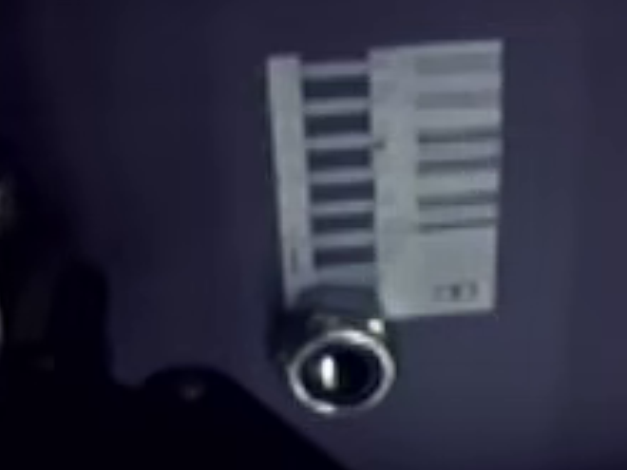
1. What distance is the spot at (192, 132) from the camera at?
Approximately 16.7 cm.
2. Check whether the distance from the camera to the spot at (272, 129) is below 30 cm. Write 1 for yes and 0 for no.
1
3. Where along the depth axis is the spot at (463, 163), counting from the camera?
That's 17.2 cm.
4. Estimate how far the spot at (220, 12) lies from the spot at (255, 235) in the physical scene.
About 3.9 cm, straight-line.
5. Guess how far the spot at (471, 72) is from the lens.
Roughly 16.4 cm from the viewpoint.
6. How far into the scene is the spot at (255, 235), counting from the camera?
It's about 17.7 cm away.
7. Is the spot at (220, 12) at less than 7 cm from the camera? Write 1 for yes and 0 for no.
0
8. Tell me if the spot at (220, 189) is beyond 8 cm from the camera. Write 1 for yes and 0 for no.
1
